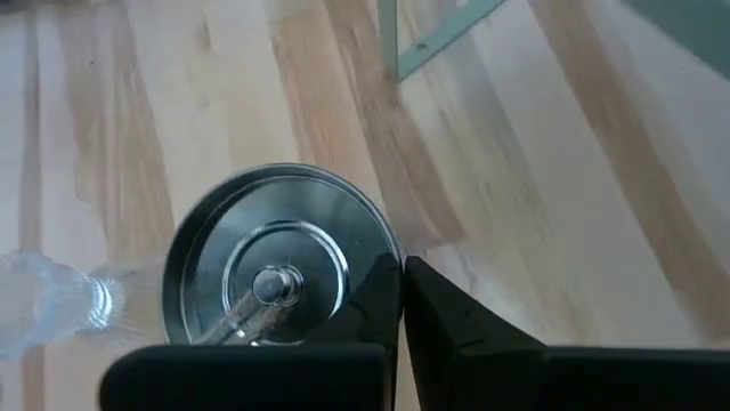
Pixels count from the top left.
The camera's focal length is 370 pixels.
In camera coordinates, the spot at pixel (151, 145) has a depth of 10.0 in.
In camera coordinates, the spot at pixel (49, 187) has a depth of 10.0 in.
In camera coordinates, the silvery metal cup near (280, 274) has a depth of 4.6 in.
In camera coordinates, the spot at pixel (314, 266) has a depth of 4.7 in.
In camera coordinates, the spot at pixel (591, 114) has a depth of 8.8 in.
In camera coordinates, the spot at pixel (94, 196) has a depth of 9.7 in.
